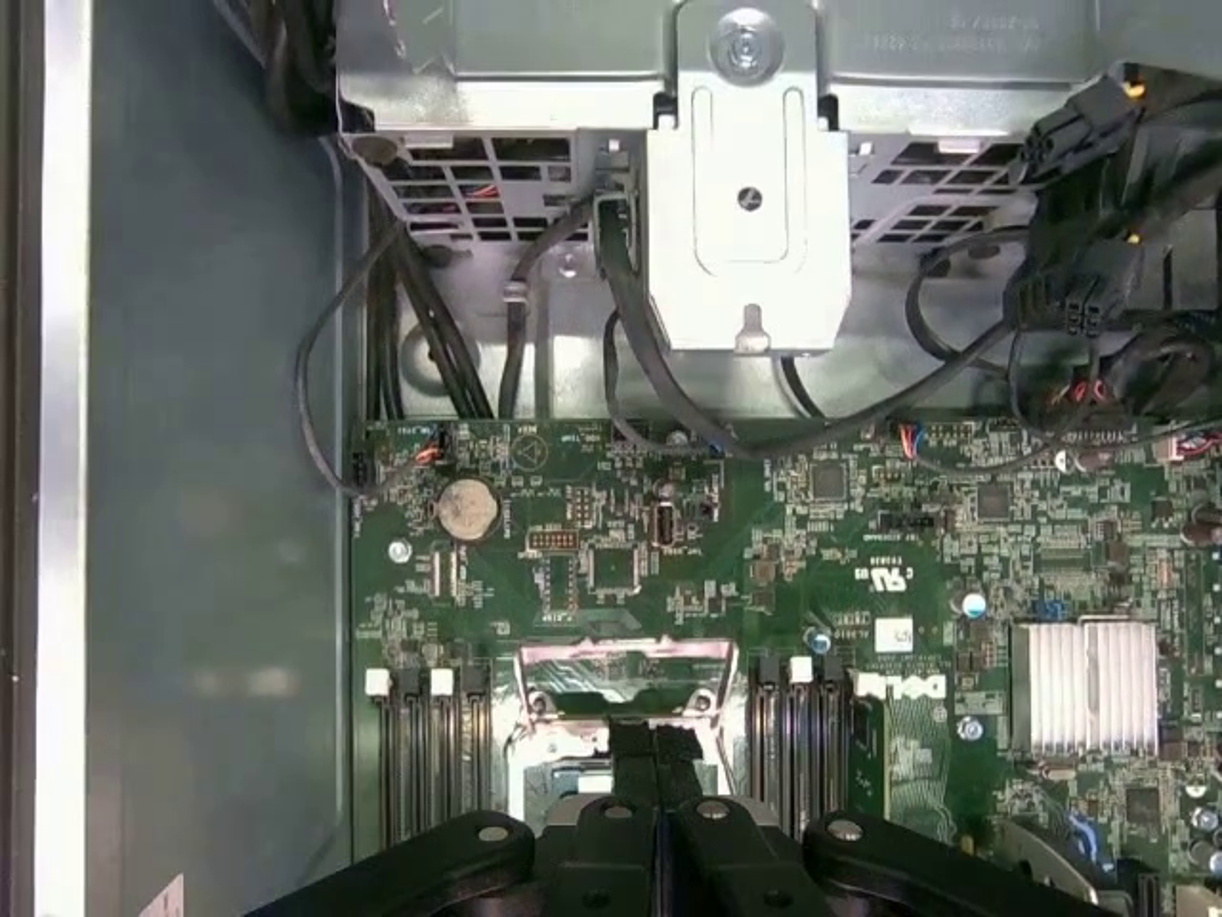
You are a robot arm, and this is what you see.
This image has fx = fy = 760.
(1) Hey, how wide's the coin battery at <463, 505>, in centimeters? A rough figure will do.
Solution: Roughly 2 centimeters.
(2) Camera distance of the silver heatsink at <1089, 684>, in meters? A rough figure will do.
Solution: The silver heatsink at <1089, 684> sits about 0.25 meters away.
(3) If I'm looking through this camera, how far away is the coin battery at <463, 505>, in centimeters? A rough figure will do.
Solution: That's 25 centimeters.
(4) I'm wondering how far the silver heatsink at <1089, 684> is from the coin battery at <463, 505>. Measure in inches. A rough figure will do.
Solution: About 9 inches apart.
